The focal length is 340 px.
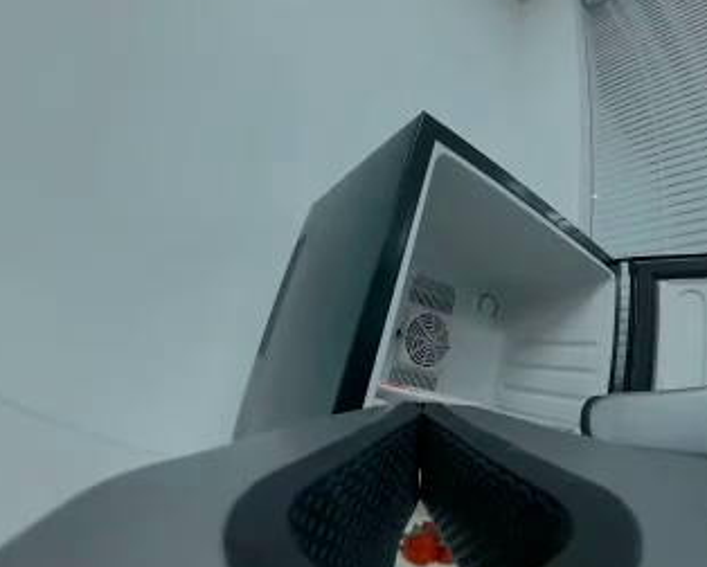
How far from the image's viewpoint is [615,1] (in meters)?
0.66

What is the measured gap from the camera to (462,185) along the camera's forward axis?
331 mm

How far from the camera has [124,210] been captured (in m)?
0.51

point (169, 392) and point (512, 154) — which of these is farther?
point (512, 154)

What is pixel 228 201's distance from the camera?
0.58 meters

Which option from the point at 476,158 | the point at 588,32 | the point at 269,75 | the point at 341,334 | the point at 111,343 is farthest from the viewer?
the point at 588,32

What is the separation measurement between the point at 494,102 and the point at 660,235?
65.2 centimetres

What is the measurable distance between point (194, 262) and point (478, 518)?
1.846ft

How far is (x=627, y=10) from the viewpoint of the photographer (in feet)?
2.04

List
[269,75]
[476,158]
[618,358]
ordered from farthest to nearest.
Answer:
1. [269,75]
2. [618,358]
3. [476,158]

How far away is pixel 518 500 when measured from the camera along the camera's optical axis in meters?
0.06

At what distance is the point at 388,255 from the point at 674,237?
591 mm

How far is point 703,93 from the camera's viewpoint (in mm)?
420

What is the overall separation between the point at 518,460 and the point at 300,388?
26.1cm

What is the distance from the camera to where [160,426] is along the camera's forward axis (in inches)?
20.13

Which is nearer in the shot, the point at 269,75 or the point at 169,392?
the point at 169,392

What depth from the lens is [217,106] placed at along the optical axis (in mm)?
574

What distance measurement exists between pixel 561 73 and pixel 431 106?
45.7cm

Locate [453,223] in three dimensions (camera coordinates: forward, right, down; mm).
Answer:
(403, 123, -73)

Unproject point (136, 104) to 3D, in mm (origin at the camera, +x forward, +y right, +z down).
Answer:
(514, -395, -298)

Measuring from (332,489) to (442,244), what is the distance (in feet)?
1.38

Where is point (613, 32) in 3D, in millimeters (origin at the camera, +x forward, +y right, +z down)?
(659, 758, -745)

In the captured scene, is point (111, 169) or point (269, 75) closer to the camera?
point (111, 169)
